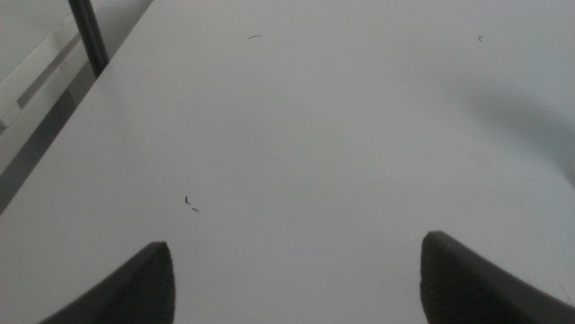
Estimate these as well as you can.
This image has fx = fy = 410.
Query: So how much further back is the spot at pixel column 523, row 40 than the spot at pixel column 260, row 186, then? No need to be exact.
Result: Around 17 centimeters.
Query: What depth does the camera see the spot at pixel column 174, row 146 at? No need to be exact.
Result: Around 34 centimeters.
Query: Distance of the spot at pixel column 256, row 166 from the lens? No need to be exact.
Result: Around 32 centimeters.
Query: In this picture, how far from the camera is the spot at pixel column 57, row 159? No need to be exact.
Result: Around 32 centimeters.
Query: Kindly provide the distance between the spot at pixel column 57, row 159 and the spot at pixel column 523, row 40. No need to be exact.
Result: Around 50 centimeters.
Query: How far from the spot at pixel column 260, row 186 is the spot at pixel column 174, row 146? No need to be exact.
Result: Around 9 centimeters.
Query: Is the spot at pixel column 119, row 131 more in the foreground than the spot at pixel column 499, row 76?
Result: Yes.
